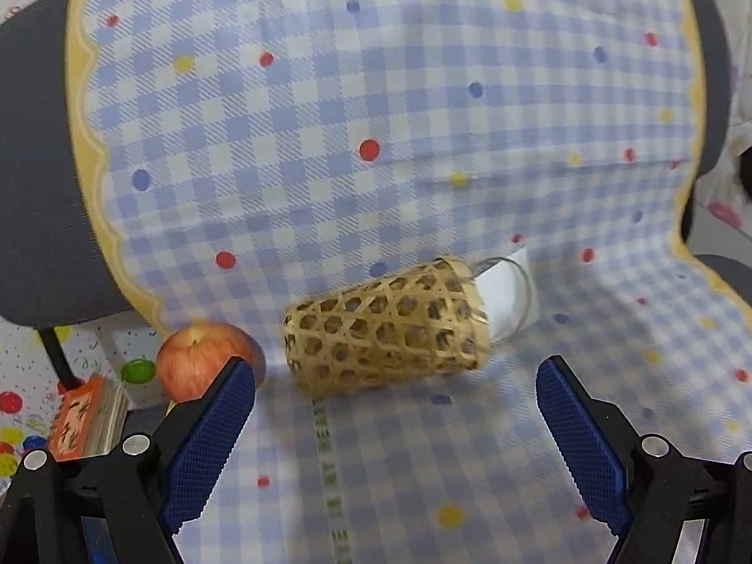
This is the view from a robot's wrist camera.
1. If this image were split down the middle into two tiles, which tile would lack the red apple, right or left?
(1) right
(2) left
(1)
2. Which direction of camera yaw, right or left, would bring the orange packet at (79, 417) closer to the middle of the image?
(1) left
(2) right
(1)
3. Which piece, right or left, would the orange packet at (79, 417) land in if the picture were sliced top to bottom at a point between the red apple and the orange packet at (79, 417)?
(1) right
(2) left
(2)
